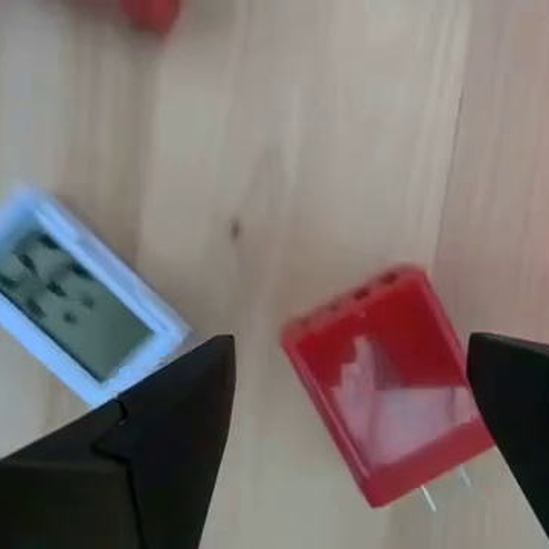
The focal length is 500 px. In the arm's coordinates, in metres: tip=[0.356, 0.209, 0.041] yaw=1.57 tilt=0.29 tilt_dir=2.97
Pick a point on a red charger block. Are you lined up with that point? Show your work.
Red charger block: pixel (372, 349)
Going straight down, the gripper lands at: (342, 326)
Error right in the image ≈ 0.009 m
Error up in the image ≈ -0.007 m
Image right, in the arm's axes = (cos(yaw), sin(yaw)) = (cos(1.57), sin(1.57)) = (0.001, 1.000)
Image up, in the arm's axes = (-sin(yaw), cos(yaw)) = (-1.000, 0.001)
Move = error right * image right + error up * image up = 0.009 * (0.001, 1.000) + (-0.007) * (-1.000, 0.001) = (0.007, 0.009) m
Target = tip + move = (0.356, 0.209) + (0.007, 0.009) = (0.363, 0.218) m
Length of the move = sqrt(0.007^2 + 0.009^2) = 0.011 m
Lined up (within 0.02 m)? 0.011 < 0.02, so yes
